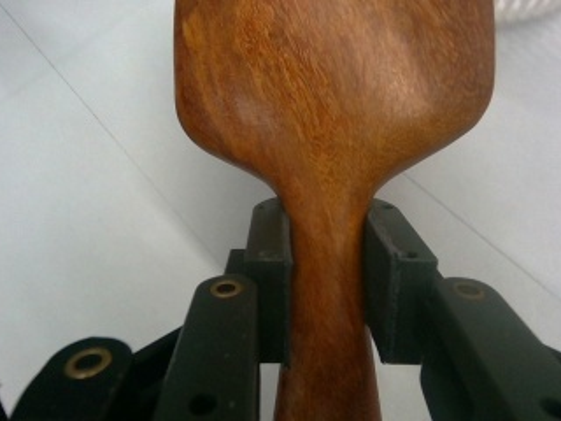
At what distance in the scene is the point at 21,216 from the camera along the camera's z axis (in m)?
0.202

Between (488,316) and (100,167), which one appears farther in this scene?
(100,167)

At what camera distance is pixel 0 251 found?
0.195 metres

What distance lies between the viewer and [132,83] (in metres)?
0.227

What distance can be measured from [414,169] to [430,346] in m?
0.127

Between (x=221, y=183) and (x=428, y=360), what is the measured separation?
14.2 cm

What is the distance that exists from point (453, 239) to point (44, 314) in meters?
0.190

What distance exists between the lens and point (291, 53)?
0.077 meters

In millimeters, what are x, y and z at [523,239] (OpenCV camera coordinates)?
(105, 12, 161)

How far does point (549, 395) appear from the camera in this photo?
46 mm

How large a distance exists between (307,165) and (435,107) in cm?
2.9

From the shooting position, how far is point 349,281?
0.083 m

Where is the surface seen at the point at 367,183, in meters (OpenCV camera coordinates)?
(0.019, -0.006, 0.082)

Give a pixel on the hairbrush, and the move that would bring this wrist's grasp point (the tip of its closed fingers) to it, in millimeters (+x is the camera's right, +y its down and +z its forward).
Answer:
[328, 264], offset (0, 5, -30)

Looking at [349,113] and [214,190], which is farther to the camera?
[214,190]

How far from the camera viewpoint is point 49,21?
0.847 feet

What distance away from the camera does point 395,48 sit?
0.250 feet

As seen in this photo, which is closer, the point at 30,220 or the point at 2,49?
the point at 30,220
